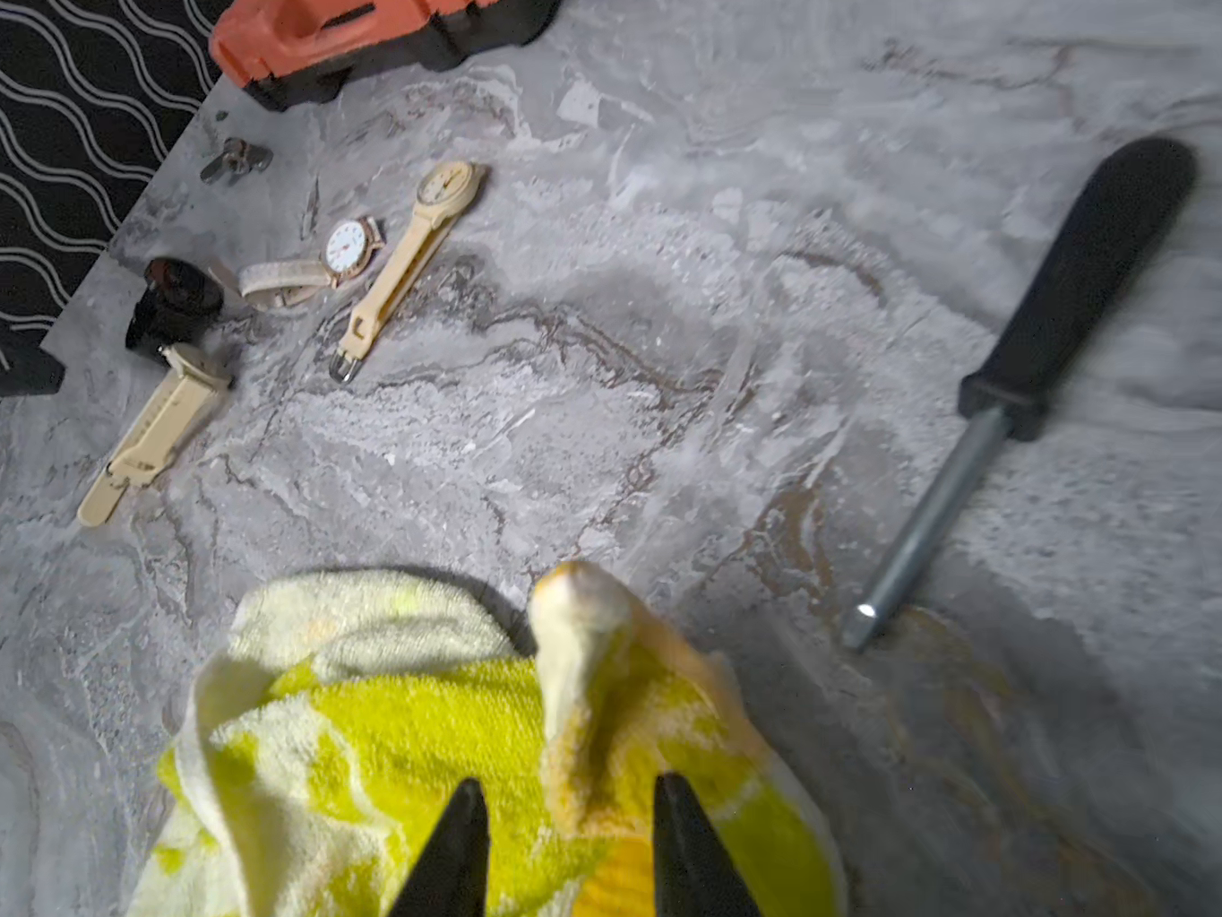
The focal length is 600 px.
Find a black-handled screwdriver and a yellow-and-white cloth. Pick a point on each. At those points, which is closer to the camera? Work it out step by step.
Black-handled screwdriver: pixel (1080, 279), depth: about 14.3 cm
Yellow-and-white cloth: pixel (391, 736), depth: about 17.1 cm
Depths: 14.3 < 17.1
Answer: black-handled screwdriver
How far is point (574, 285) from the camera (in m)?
0.243
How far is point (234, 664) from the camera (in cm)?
21.6
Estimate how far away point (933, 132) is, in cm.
19.4
